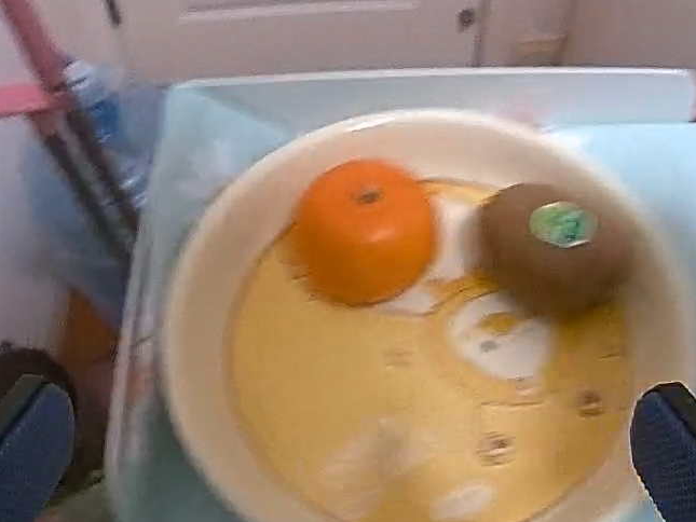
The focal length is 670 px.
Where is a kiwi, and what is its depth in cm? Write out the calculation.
Location: (549, 247)
Endpoints: (519, 302), (579, 201)
Apparent span = √((579 − 519)² + (302 − 201)²) = 117 px
Actual span ≈ 4.6 cm
Distance from the camera = focal length × actual span ÷ apparent span = 670 × 4.6 ÷ 117 = 26.3 cm
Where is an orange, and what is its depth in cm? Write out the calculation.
Location: (363, 237)
Endpoints: (301, 266), (428, 197)
Apparent span = √((428 − 301)² + (266 − 197)²) = 145 px
Actual span ≈ 5.5 cm
Distance from the camera = focal length × actual span ÷ apparent span = 670 × 5.5 ÷ 145 = 25.4 cm
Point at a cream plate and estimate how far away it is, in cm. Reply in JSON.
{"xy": [471, 150], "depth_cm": 29.8}
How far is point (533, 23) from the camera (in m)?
1.34
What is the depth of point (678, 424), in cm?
9.1
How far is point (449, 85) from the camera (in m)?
0.31
